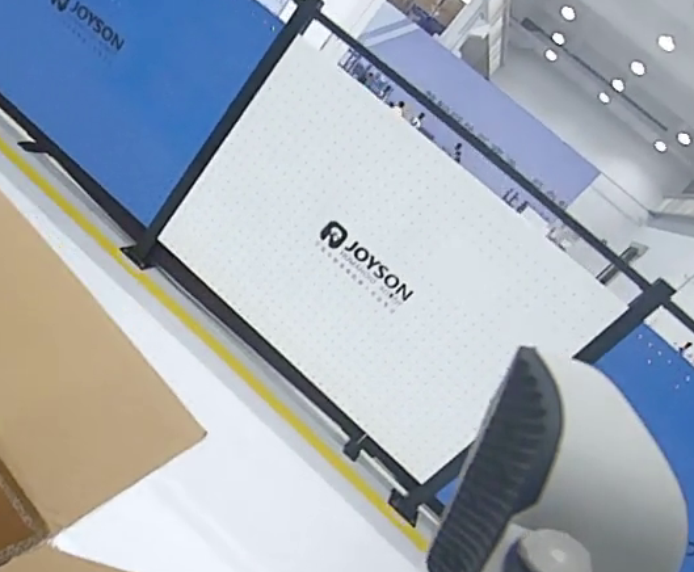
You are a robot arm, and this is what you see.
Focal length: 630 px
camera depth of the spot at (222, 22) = 2.43 metres.
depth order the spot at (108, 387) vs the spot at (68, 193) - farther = The spot at (68, 193).
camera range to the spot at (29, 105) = 2.58 metres.
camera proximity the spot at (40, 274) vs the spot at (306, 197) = The spot at (40, 274).
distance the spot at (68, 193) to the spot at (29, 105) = 0.47 metres.
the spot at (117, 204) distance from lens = 2.61 metres.
